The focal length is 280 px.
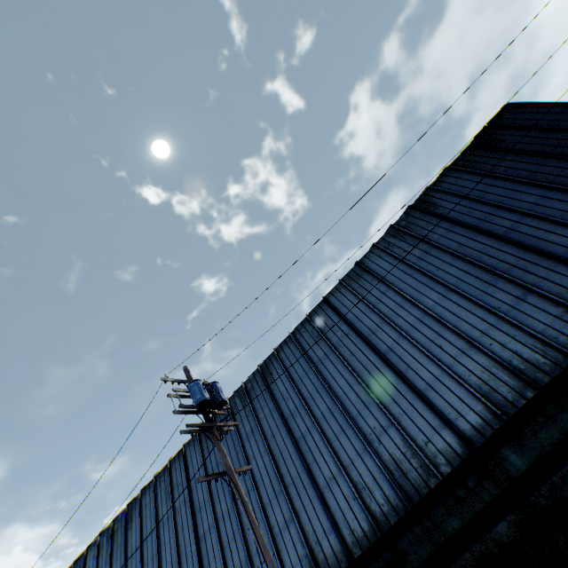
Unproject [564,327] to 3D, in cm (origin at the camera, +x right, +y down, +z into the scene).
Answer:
(941, 144, 952)

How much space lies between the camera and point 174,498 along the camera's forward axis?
16500 millimetres

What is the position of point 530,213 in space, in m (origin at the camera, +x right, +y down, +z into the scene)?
(10.27, -2.94, 11.84)

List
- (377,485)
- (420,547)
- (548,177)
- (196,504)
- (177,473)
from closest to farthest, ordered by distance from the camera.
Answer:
(420,547) → (377,485) → (548,177) → (196,504) → (177,473)

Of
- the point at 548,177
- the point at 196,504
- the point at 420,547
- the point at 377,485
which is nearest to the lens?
the point at 420,547

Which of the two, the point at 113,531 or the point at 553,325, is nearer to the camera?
the point at 553,325

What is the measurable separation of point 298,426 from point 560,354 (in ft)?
34.6

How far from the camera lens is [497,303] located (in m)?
11.1

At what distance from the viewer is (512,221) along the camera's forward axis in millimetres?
12250

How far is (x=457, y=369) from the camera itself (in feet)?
35.6

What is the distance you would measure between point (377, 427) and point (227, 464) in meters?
6.42

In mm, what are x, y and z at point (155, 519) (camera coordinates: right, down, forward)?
(-7430, 13651, 16453)

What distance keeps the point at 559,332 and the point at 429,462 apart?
625cm

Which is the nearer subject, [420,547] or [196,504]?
[420,547]

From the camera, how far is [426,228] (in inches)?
582

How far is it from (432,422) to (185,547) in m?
14.0

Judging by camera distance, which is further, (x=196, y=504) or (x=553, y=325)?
(x=196, y=504)

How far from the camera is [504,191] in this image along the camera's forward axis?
13125 mm

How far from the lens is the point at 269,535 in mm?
12062

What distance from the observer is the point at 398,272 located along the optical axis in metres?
14.5

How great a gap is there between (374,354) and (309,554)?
26.5ft

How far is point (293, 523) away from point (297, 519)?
0.91 ft

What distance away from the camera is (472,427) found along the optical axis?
32.0ft
